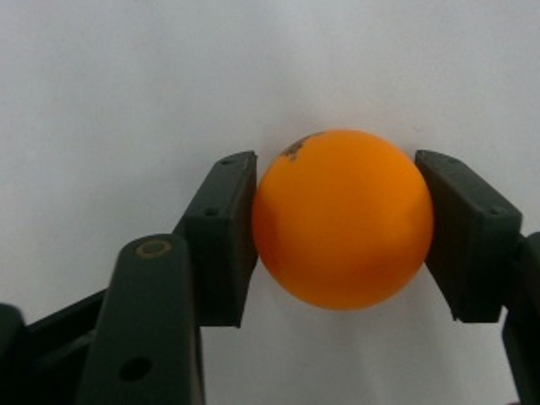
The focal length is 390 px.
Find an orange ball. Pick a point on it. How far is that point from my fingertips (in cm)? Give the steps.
Where the fingertips would meet: pixel (338, 213), depth ≈ 11.2 cm
Orange ball: pixel (343, 220), depth ≈ 7.7 cm
Forward = object depth - fingertip depth = 7.7 - 11.2 = -3.5 cm
Right of the fingertips ≈ -0.2 cm
Down from the fingertips ≈ -0.1 cm
Total distance = sqrt(forward^2 + right^2 + down^2) = sqrt((-3.5)^2 + (-0.2)^2 + (-0.1)^2) = 3.5 cm
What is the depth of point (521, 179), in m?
0.108
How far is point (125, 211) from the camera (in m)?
0.110
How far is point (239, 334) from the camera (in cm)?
11.2
